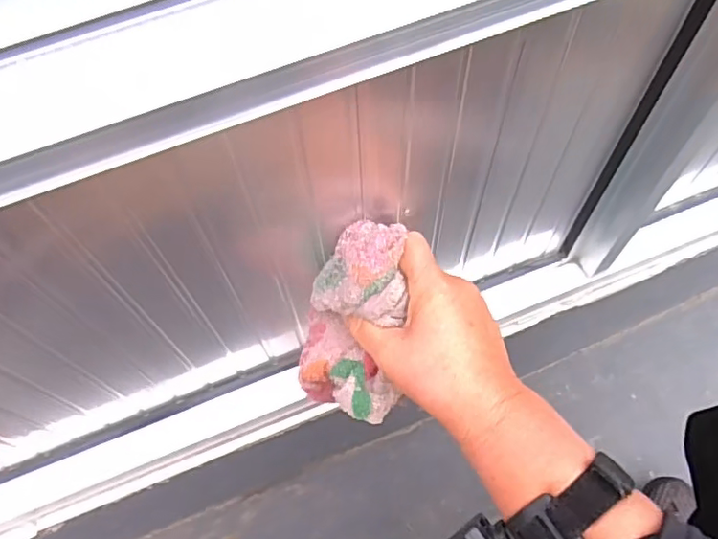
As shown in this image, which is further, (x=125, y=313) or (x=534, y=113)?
(x=125, y=313)

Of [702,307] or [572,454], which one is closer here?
[572,454]

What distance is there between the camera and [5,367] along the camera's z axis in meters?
0.73

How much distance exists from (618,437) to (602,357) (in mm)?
87

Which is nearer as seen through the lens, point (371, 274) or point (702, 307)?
point (371, 274)

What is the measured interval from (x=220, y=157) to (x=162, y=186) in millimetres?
95

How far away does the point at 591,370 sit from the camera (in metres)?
0.67

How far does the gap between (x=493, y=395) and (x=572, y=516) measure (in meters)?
0.07

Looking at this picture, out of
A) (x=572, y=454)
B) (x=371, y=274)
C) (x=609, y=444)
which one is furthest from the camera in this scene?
(x=609, y=444)

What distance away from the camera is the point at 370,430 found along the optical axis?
650 millimetres

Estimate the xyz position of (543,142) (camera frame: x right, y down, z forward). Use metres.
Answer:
(0.184, -0.127, 0.588)

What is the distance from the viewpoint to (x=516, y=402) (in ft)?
1.07

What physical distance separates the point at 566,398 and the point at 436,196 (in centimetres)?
27.0

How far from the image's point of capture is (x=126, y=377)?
34.56 inches

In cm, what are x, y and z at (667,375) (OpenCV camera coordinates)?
(35.1, 12.1, 67.9)

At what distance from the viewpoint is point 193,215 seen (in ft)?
2.89

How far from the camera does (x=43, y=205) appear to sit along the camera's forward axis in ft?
2.38

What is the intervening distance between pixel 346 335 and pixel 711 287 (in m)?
0.53

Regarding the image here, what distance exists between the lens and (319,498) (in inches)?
24.74

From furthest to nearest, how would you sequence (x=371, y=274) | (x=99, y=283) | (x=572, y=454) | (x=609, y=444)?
(x=99, y=283), (x=609, y=444), (x=371, y=274), (x=572, y=454)

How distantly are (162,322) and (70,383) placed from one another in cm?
15.4

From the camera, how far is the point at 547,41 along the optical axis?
506 millimetres

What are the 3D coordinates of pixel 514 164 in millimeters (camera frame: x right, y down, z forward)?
(163, -111, 618)
